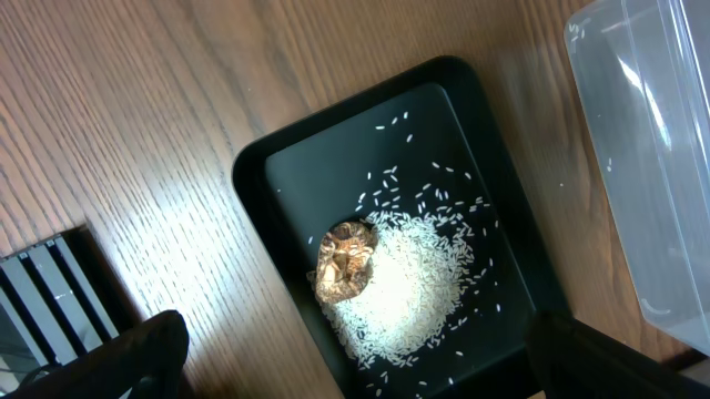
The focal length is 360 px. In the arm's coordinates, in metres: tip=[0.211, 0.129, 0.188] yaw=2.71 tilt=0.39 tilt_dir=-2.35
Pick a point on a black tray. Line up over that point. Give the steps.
Black tray: pixel (302, 167)
Spot straight below the gripper: (322, 219)
Gap right in the picture ~ -0.015 m
Gap up in the picture ~ 0.040 m
Picture right, in the arm's axes = (cos(yaw), sin(yaw)) = (cos(2.71), sin(2.71)) = (-0.908, 0.418)
Picture up, in the arm's axes = (-sin(yaw), cos(yaw)) = (-0.418, -0.908)
Move = gap right * picture right + gap up * picture up = -0.015 * (-0.908, 0.418) + 0.040 * (-0.418, -0.908) = (-0.003, -0.043) m
Goal = tip + move = (0.211, 0.129) + (-0.003, -0.043) = (0.208, 0.086) m
Distance to move = sqrt((-0.003)**2 + (-0.043)**2) = 0.043 m
Lined up before moving (within 0.02 m)? 0.043 >= 0.02, so no
